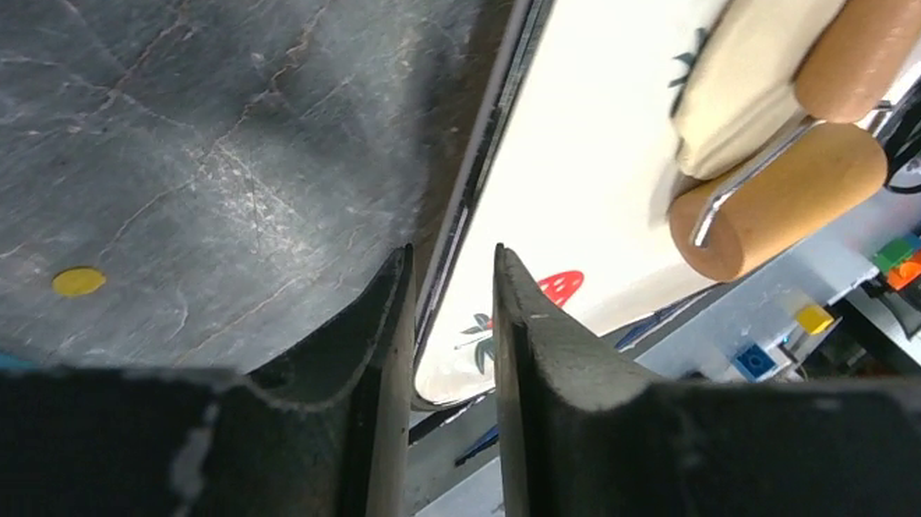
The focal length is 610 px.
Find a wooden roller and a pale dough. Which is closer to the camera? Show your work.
Wooden roller: at (825, 174), depth ≈ 24.3 cm
Pale dough: at (738, 102), depth ≈ 21.4 cm
Compare the depths: 21.4 < 24.3
Closer to the camera: pale dough
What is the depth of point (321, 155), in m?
0.138
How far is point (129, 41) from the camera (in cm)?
9.8
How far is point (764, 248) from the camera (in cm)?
24.1
